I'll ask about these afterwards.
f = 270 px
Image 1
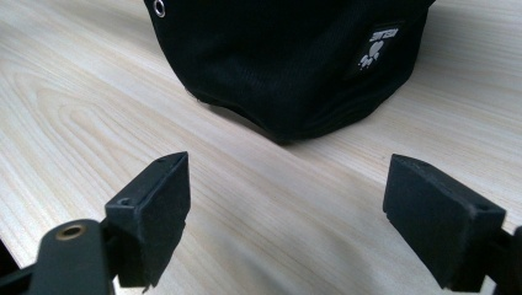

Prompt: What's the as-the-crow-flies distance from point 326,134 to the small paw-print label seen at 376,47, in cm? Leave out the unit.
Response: 5.4

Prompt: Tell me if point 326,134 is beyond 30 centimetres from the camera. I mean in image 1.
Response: Nope

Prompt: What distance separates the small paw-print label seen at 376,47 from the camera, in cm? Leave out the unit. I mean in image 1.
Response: 13.3

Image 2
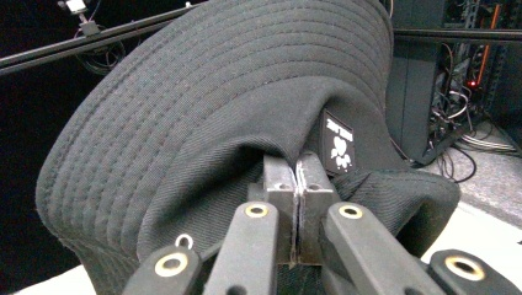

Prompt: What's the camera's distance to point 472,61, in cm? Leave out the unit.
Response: 146.7

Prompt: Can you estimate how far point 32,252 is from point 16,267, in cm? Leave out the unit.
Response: 7.7

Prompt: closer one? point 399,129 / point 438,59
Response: point 438,59

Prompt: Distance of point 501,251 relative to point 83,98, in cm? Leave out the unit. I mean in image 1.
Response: 24.8

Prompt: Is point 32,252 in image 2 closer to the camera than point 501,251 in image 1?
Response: Nope

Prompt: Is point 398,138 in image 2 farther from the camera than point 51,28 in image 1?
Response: Yep

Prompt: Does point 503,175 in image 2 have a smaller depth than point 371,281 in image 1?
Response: Nope

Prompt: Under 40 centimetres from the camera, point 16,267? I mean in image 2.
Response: Nope

